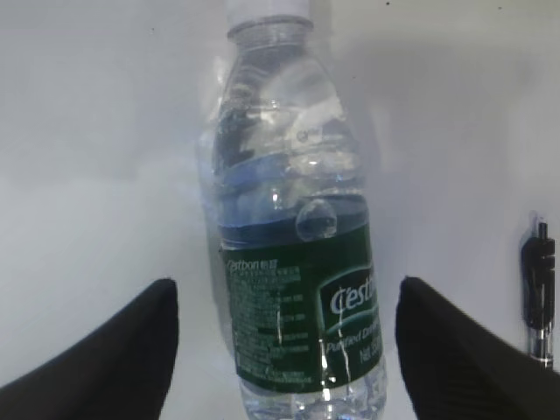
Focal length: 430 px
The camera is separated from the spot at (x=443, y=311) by 3.8 in.
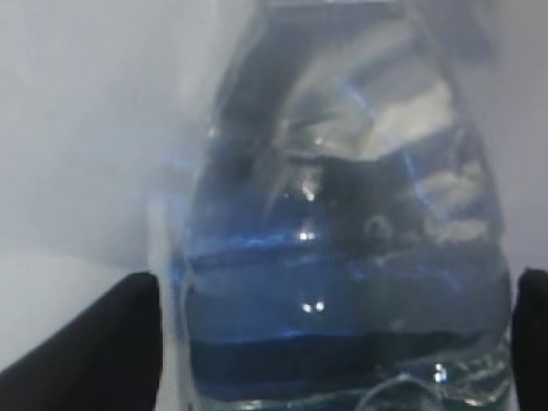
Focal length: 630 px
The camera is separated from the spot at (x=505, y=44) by 5.4 in.
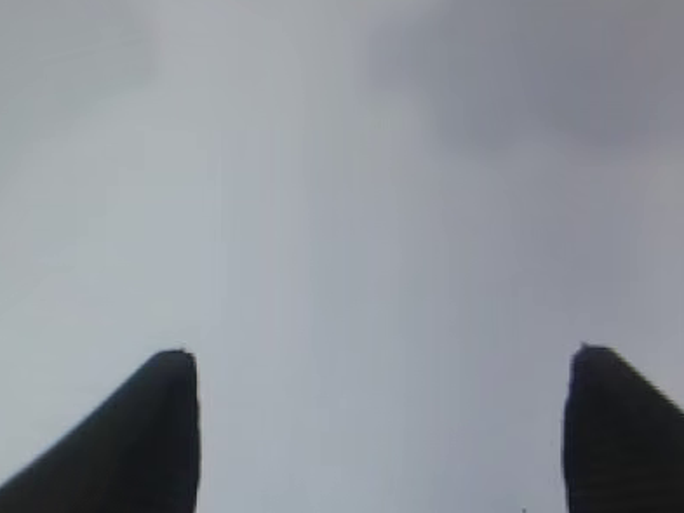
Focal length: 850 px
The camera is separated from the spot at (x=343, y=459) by 11.0 in.
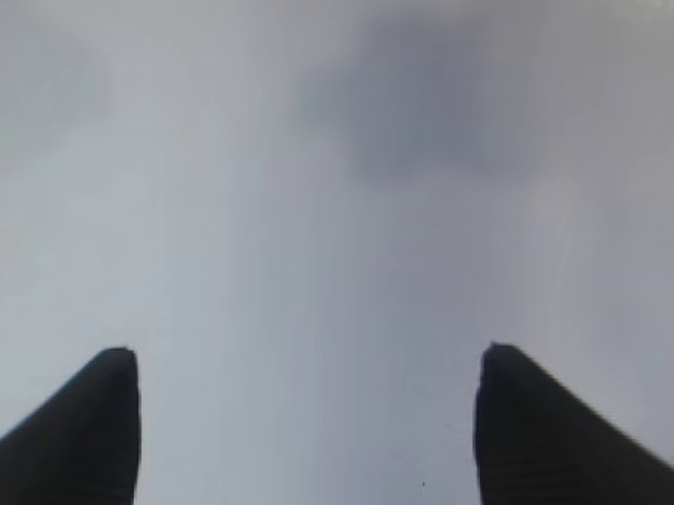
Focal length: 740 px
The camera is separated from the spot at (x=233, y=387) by 11.4 in.
